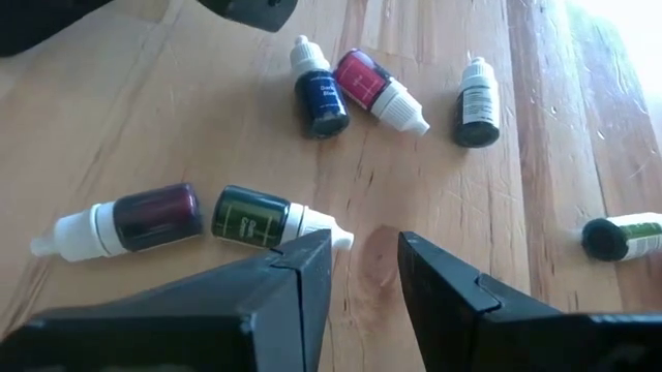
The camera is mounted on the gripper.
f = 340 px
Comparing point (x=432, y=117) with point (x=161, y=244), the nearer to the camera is point (x=161, y=244).
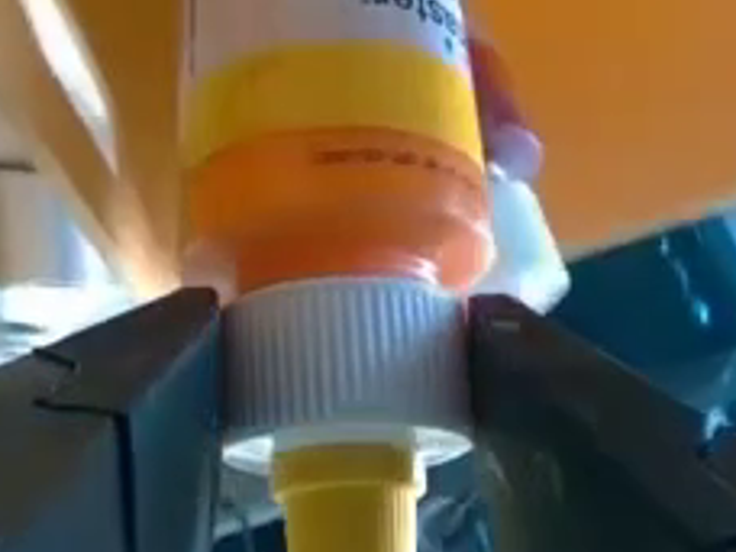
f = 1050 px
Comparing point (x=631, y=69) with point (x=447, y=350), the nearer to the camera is point (x=447, y=350).
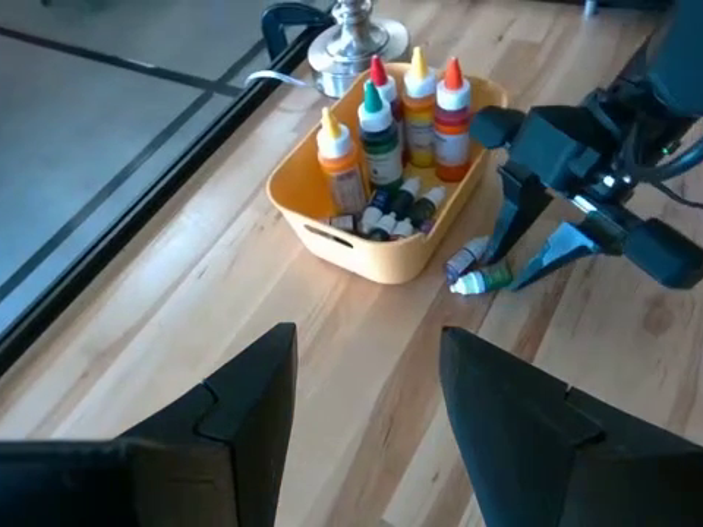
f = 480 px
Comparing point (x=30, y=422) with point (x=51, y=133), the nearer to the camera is point (x=30, y=422).
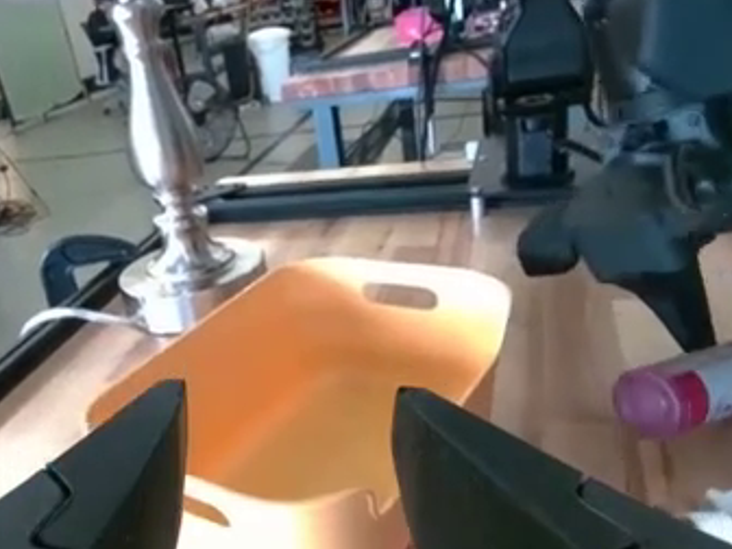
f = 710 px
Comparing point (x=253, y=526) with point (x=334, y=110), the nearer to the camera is point (x=253, y=526).
